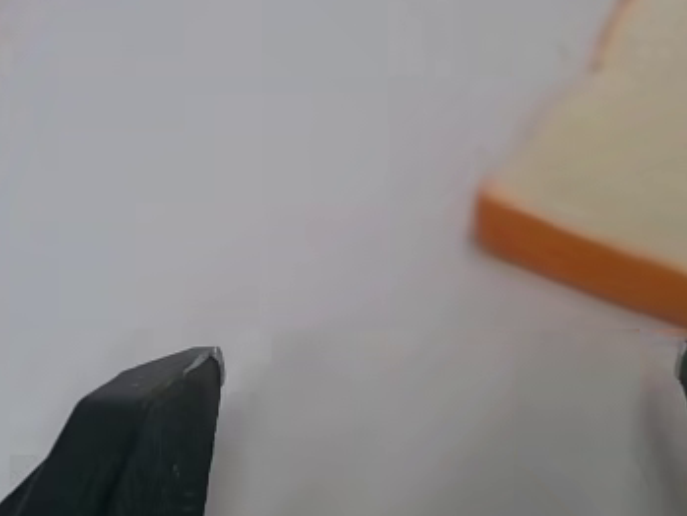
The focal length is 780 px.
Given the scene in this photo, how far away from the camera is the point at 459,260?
0.437ft

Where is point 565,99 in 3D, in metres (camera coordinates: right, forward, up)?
(0.041, 0.142, 0.029)

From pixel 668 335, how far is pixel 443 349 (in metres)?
0.035

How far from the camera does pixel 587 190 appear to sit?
129mm

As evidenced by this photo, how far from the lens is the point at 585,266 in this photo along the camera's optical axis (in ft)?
0.401

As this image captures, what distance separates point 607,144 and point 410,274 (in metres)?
0.042

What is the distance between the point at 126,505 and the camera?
7.0 cm

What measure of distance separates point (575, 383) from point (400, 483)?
3.1 centimetres

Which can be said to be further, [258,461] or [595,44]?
[595,44]

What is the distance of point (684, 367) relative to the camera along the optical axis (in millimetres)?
106

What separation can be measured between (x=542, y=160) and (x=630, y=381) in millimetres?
41

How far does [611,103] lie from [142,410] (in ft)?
0.340

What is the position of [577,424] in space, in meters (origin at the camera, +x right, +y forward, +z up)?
(0.035, 0.113, -0.025)

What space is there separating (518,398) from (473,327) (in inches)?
0.56

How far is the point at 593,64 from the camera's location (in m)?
0.156

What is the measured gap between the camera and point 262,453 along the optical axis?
0.117m

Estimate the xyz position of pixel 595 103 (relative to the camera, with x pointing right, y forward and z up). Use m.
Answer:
(0.046, 0.141, 0.028)

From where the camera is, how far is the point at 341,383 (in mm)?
122

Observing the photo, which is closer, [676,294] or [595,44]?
[676,294]

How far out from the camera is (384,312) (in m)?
0.129

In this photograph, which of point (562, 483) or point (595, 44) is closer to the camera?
point (562, 483)
